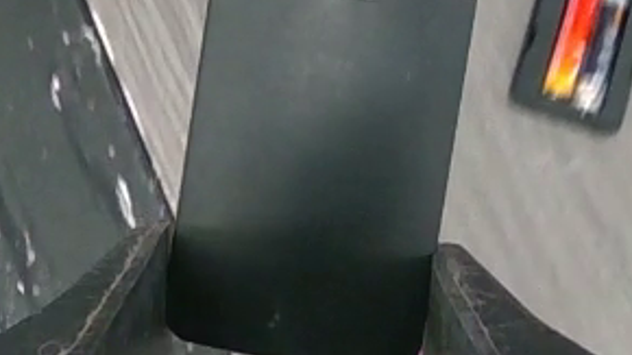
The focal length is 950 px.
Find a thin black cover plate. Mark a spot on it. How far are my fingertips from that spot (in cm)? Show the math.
Where the fingertips would meet: pixel (297, 260), depth ≈ 14.9 cm
Thin black cover plate: pixel (327, 68), depth ≈ 13.2 cm
Forward = object depth - fingertip depth = 13.2 - 14.9 = -1.7 cm
Right of the fingertips ≈ 0.5 cm
Down from the fingertips ≈ -2.9 cm
Distance = sqrt(forward^2 + right^2 + down^2) = sqrt((-1.7)^2 + 0.5^2 + (-2.9)^2) = 3.4 cm
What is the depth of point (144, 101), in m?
0.305
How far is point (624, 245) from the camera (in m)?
0.306
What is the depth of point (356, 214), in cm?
13.3
